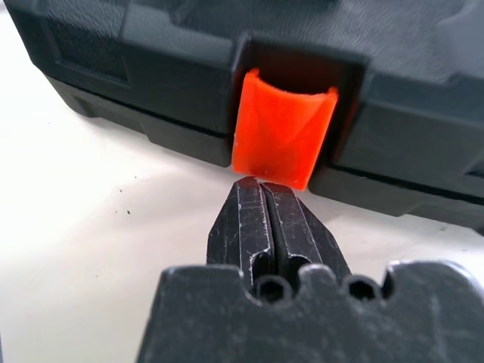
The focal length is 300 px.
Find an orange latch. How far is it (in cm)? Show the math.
Location: (281, 138)
Opposite edges: (237, 119), (324, 140)
Size in the image = √((324 − 237)² + (140 − 119)²) = 89 px
Physical size ≈ 2.6 cm
Distance from the camera = focal length × physical size / size in the image = 300 × 2.6 / 89 = 8.8 cm
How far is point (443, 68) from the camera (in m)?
0.074
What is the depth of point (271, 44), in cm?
7.9
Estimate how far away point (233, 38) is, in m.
0.081
